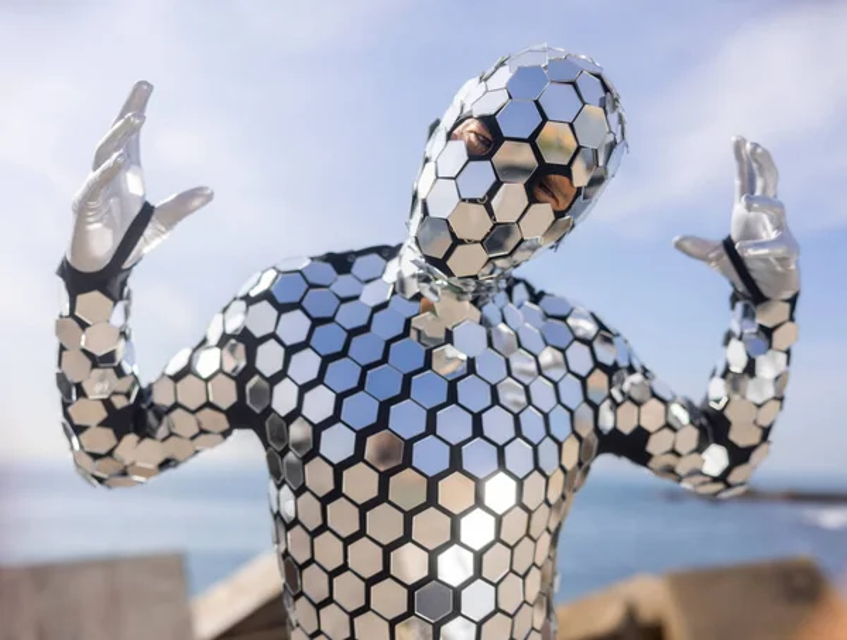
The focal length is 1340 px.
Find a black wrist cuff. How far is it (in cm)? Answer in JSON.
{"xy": [113, 264], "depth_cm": 129.4}
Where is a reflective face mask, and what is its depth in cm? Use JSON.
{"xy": [517, 156], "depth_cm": 124.2}
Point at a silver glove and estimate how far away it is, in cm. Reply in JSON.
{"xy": [123, 197], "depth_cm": 128.6}
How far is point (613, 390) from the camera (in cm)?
147.1
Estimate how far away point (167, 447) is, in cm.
141.9
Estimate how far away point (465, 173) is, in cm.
125.4
